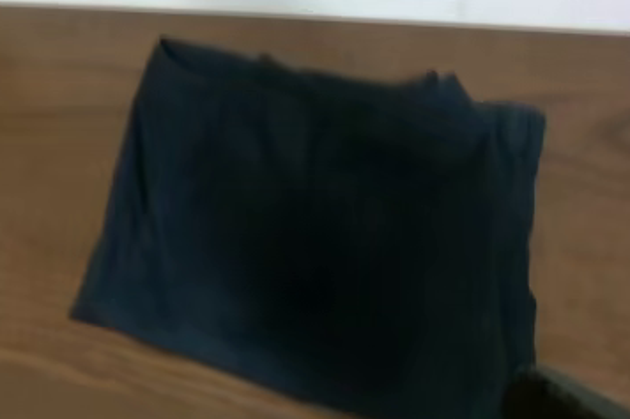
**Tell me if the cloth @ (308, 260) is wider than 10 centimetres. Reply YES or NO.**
YES

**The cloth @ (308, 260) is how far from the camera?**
384 millimetres

